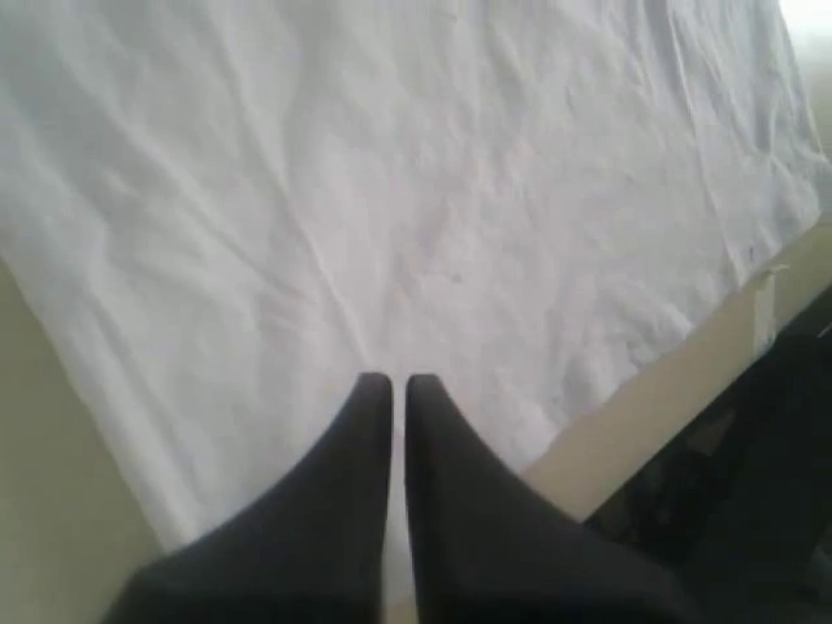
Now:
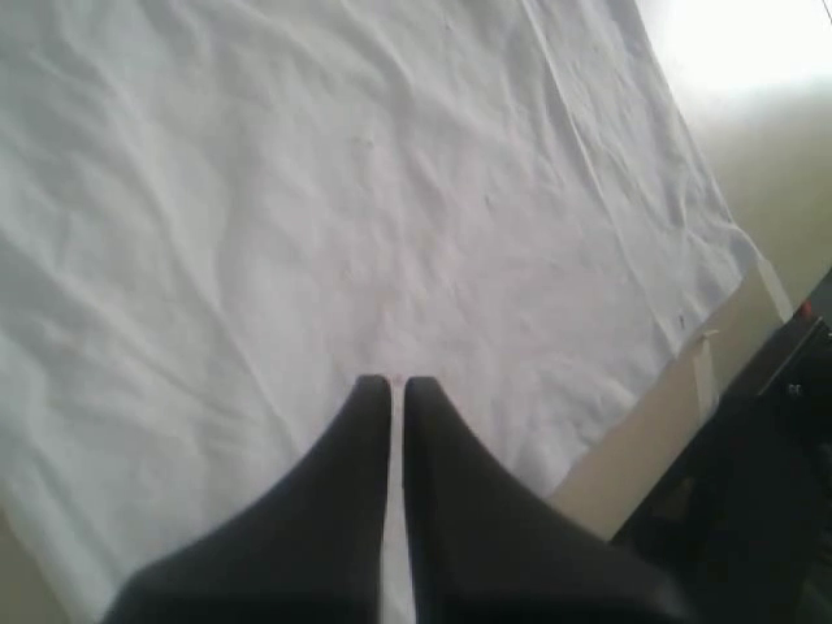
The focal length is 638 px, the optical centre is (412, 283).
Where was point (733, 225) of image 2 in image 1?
[821, 156]
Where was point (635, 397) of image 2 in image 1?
[691, 325]
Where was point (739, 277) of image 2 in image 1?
[817, 213]
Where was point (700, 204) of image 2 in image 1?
[789, 128]
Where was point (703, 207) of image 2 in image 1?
[793, 132]
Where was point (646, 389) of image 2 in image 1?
[704, 318]
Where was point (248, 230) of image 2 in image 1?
[320, 100]
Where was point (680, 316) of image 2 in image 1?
[750, 247]
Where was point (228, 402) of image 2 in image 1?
[287, 279]
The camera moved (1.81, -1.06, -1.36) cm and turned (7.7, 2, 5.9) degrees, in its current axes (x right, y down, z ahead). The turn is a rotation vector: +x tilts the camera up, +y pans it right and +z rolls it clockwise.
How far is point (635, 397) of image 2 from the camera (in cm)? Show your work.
Match in image 1: (691, 325)
Lens distortion: small
Corrected for the turn = (691, 325) rotated by (-7.7, -2, -5.9) degrees = (676, 383)
Shift in x = 676 - 635 = 41 px
Pixels from centre = 676 - 412 = 264 px
Depth = (focal length * move right - pixels from centre * move ahead) / shift = (638 * 1.81 - 264 * (-1.36)) / 41 = (1154.78 - (-359.04)) / 41 = 1513.82 / 41 = 36.9 cm
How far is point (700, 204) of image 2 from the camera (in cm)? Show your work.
Match in image 1: (789, 128)
Lens distortion: small
Corrected for the turn = (789, 128) rotated by (-7.7, -2, -5.9) degrees = (737, 184)
Shift in x = 737 - 700 = 37 px
Pixels from centre = 737 - 412 = 325 px
Depth = (focal length * move right - pixels from centre * move ahead) / shift = (638 * 1.81 - 325 * (-1.36)) / 37 = (1154.78 - (-442)) / 37 = 1596.78 / 37 = 43.2 cm
